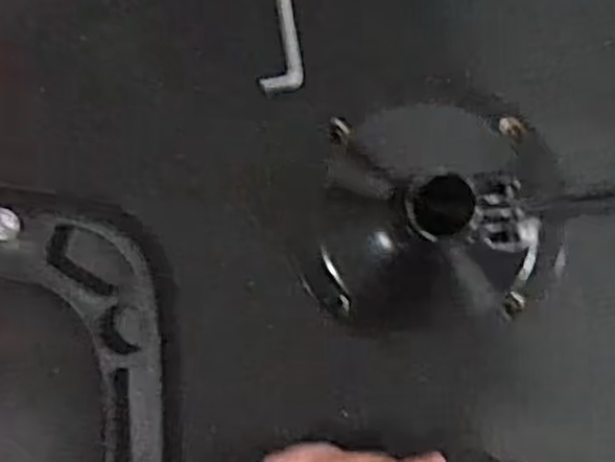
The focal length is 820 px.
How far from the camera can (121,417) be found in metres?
0.37

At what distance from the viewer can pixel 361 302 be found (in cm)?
40.1

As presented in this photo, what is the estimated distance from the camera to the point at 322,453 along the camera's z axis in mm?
346

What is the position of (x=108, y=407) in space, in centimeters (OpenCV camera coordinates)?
(-9.0, 7.9, 36.7)

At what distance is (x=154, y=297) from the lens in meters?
0.37

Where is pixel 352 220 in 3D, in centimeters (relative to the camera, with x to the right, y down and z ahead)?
(2.2, -0.5, 40.2)

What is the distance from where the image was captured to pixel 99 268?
1.214 feet

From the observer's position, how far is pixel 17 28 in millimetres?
385

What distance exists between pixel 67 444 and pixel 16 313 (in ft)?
0.21

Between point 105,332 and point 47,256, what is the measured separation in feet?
0.14

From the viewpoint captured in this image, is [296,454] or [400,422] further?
[400,422]

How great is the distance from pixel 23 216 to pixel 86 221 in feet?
0.09

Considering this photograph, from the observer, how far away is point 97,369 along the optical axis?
36.7 centimetres

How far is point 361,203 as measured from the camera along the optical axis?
400 mm

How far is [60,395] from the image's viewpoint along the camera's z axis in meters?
0.37

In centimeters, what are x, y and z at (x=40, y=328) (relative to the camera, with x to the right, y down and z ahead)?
(-12.1, 4.4, 37.1)

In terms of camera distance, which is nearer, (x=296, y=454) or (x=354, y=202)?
(x=296, y=454)

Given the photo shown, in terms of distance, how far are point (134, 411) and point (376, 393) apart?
0.12m

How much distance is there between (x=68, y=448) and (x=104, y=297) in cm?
7.0
